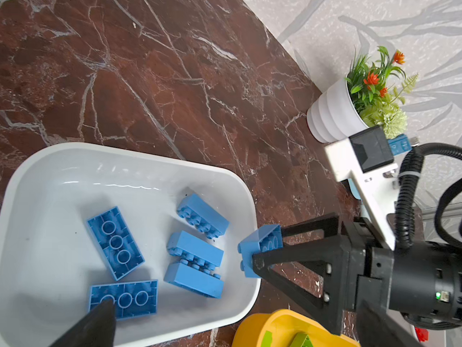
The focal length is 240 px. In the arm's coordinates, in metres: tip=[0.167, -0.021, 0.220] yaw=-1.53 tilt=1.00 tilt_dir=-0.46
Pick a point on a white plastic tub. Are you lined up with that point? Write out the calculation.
White plastic tub: at (76, 179)
Going straight down, the gripper lands at: (110, 293)
Offset right in the picture ≈ -0.052 m
Offset up in the picture ≈ 0.104 m
Picture right, in the arm's axes = (cos(yaw), sin(yaw)) = (cos(-1.53), sin(-1.53)) = (0.041, -0.999)
Picture up, in the arm's axes = (-sin(yaw), cos(yaw)) = (0.999, 0.041)
Move = offset right × picture right + offset up × picture up = -0.052 × (0.041, -0.999) + 0.104 × (0.999, 0.041) = (0.102, 0.056) m
Goal = tip + move = (0.167, -0.021) + (0.102, 0.056) = (0.269, 0.035) m
Length of the move = √(0.102² + 0.056²) = 0.116 m
Lined up (within 0.02 m)? 0.116 ≥ 0.02, so no
